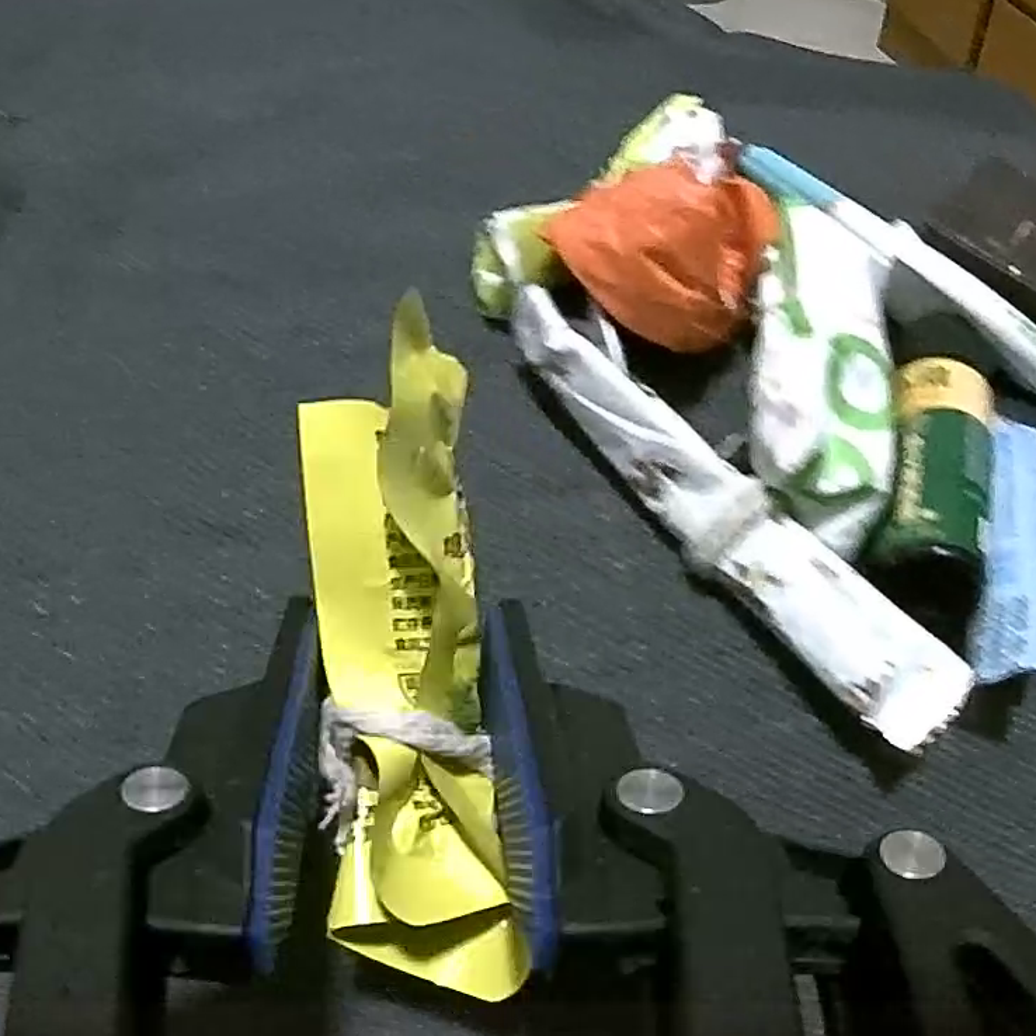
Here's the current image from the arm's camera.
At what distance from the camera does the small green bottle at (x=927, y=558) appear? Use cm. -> around 12.5cm
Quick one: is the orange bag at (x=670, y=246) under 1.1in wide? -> no
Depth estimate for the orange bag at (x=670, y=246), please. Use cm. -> around 15.6cm
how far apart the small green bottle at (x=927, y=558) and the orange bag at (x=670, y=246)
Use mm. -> around 74mm
